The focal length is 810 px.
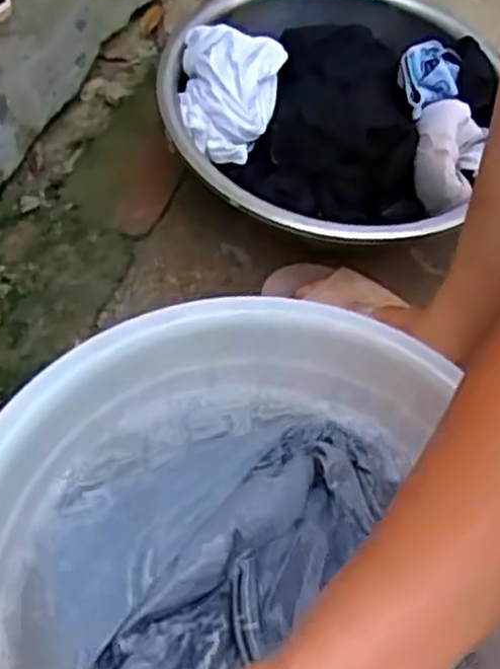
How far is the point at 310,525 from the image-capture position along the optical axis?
0.580m

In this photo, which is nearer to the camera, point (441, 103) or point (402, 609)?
point (402, 609)

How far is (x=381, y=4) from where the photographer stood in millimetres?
900

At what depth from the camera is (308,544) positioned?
0.572m

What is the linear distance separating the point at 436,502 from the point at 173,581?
250mm

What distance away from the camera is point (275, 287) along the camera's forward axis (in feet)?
2.594

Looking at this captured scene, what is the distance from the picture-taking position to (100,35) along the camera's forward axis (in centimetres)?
94.0

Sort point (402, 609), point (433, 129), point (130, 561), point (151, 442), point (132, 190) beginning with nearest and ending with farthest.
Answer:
point (402, 609), point (130, 561), point (151, 442), point (433, 129), point (132, 190)

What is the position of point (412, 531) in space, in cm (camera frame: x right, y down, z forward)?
(6.9, 8.4, 35.1)

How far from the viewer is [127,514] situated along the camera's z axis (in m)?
0.578

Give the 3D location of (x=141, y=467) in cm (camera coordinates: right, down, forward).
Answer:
(-7.9, 9.6, 60.1)

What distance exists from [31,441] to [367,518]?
244mm

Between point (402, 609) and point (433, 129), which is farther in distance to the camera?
point (433, 129)

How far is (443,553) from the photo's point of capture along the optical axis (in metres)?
0.344

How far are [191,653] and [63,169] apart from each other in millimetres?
562

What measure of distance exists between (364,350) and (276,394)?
0.087 metres

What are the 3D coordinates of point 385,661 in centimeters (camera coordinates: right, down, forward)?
(5.5, 13.2, 33.8)

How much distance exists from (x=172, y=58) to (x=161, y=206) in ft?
0.515

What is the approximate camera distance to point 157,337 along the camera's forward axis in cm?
58.4

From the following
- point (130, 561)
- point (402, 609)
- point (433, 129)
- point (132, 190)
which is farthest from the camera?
point (132, 190)

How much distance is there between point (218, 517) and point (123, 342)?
138 millimetres

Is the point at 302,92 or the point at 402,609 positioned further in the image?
the point at 302,92

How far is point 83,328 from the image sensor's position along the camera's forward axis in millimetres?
790
